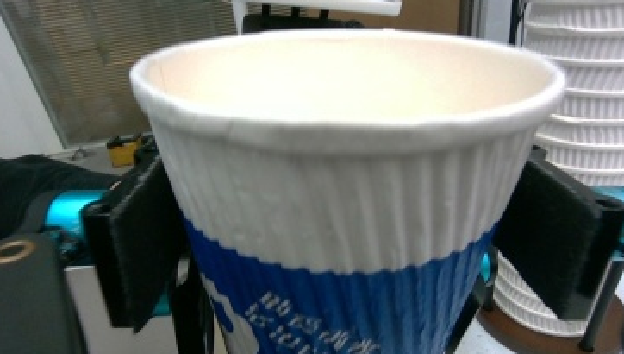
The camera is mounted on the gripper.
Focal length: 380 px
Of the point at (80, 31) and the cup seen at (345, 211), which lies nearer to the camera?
cup seen at (345, 211)
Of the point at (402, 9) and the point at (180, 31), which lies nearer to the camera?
point at (402, 9)
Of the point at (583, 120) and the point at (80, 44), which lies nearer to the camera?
point at (583, 120)
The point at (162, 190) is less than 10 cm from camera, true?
yep
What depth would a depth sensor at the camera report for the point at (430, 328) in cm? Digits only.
7.3
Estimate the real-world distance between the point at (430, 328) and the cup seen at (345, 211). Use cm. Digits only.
3.6
